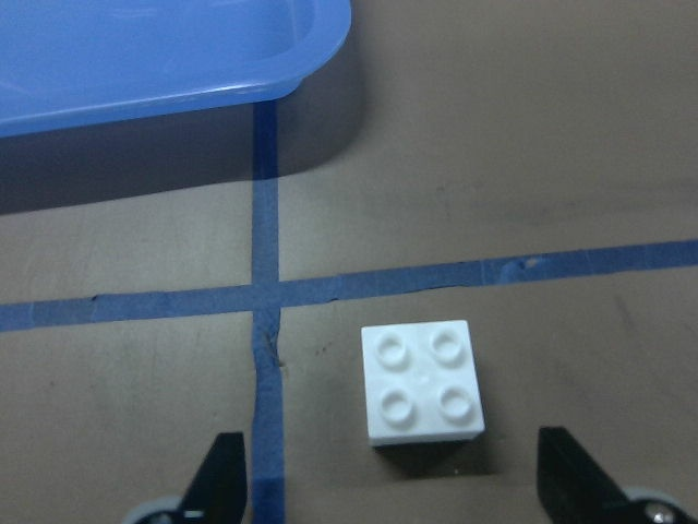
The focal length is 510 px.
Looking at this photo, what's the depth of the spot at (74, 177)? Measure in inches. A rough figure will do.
The depth is 8 in.
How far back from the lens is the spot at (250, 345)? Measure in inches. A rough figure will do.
Roughly 7 in from the viewpoint.
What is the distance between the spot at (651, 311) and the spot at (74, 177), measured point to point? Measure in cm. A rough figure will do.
Somewhere around 22 cm.
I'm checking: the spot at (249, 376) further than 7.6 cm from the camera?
yes
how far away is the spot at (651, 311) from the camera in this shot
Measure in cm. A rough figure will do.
It's roughly 17 cm from the lens.
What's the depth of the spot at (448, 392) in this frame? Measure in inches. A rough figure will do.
Roughly 6 in from the viewpoint.
